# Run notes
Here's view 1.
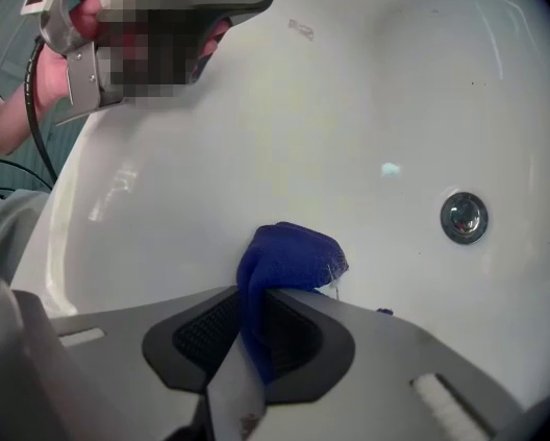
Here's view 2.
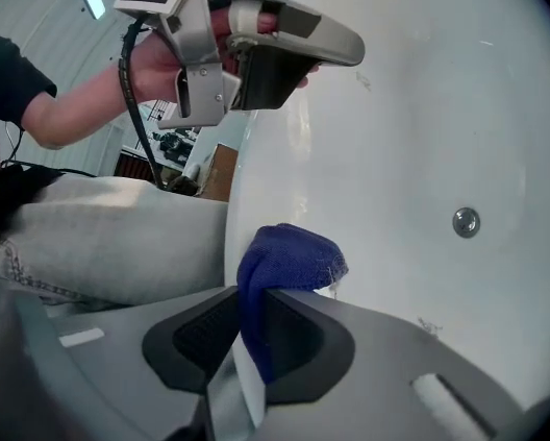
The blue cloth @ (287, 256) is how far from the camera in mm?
112 mm
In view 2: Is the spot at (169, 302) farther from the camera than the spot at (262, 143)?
Nope
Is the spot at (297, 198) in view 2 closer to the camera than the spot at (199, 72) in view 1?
Nope
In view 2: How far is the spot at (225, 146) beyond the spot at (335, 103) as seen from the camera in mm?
519 mm
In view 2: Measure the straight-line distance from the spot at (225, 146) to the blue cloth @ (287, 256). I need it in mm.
847 mm
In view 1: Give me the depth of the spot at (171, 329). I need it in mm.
48 mm
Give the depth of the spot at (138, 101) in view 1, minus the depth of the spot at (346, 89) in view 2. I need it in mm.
-163 mm
